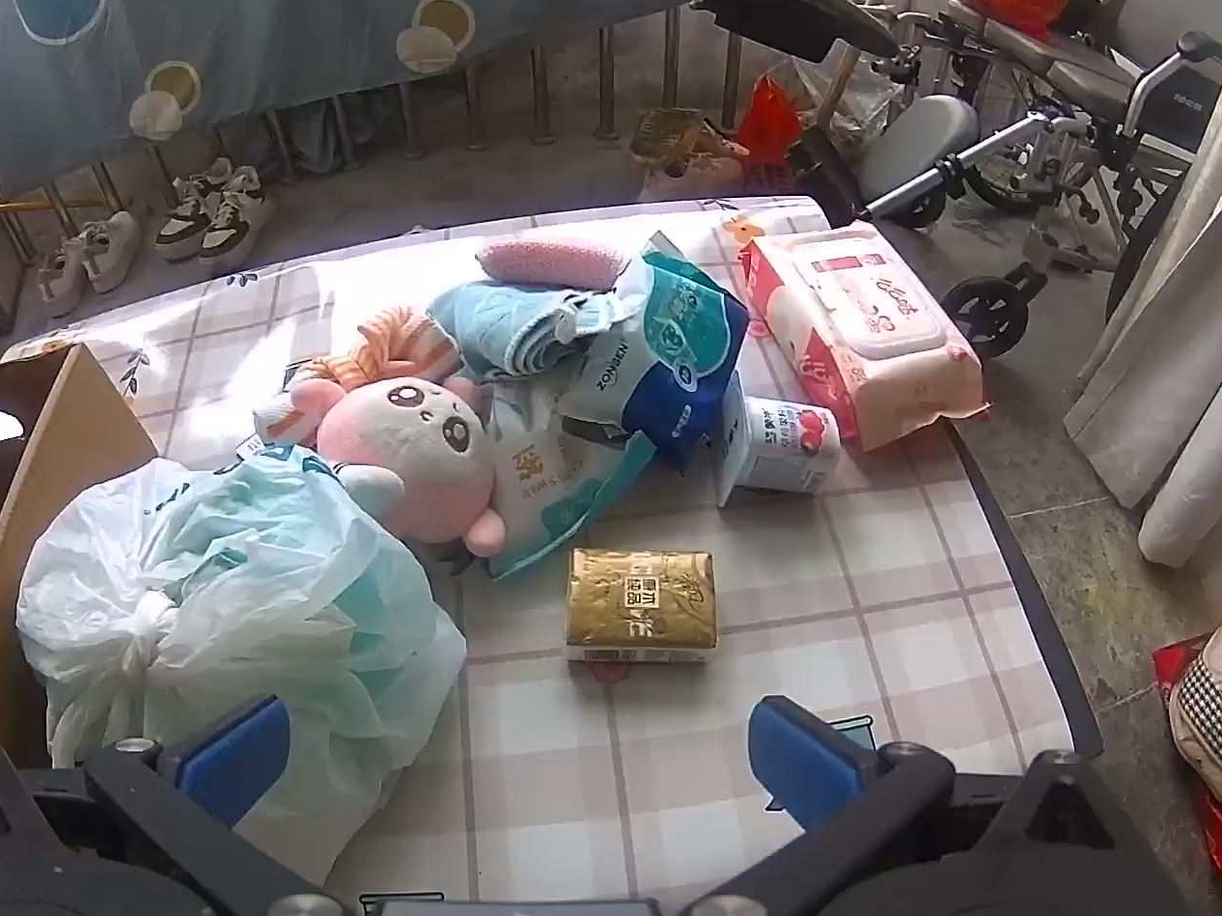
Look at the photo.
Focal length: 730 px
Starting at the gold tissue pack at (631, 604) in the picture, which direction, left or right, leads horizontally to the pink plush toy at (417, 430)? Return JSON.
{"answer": "left"}
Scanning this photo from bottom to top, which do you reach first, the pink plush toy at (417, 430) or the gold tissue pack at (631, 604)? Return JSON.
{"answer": "the gold tissue pack"}
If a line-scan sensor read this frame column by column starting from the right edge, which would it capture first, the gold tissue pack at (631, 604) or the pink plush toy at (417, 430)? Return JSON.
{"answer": "the gold tissue pack"}
